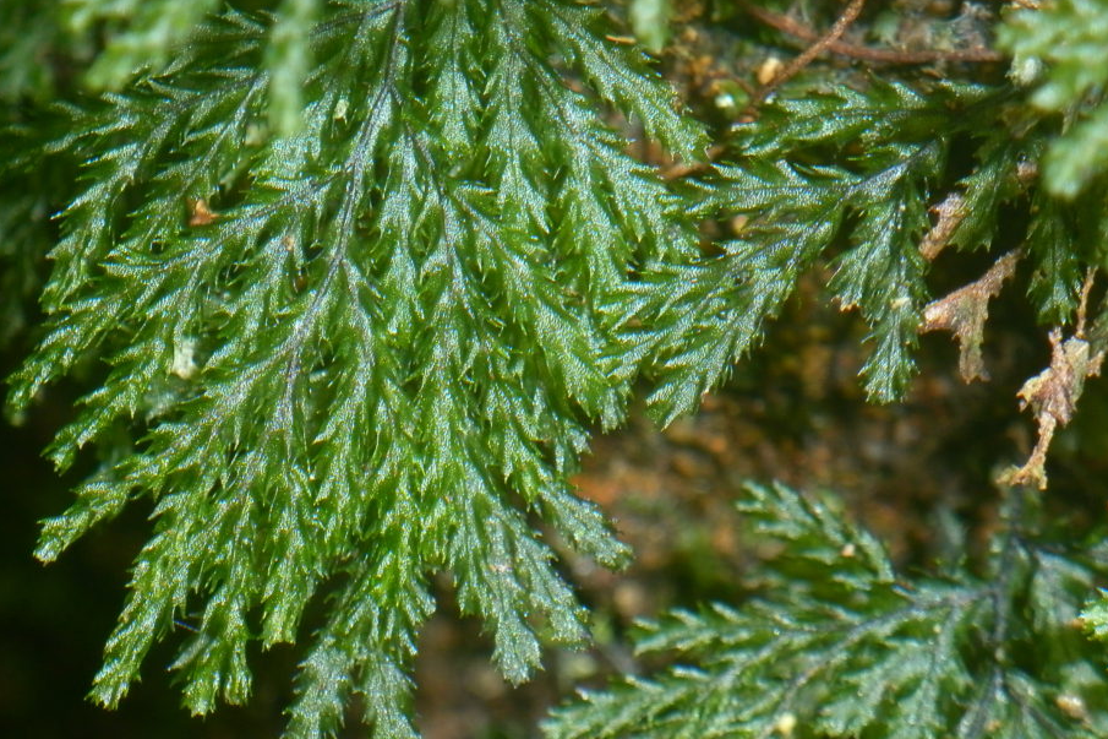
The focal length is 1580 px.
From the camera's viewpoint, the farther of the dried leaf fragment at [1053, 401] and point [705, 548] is point [705, 548].
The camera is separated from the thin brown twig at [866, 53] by 4.5 inches.
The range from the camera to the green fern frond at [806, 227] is 4.3 inches.
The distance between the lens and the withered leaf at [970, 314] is 4.3 inches.
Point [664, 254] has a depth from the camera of 4.2 inches.
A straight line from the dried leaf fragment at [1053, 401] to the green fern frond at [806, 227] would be 0.8 inches long.
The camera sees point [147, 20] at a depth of 3.5 inches.
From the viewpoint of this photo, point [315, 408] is 4.3 inches away.
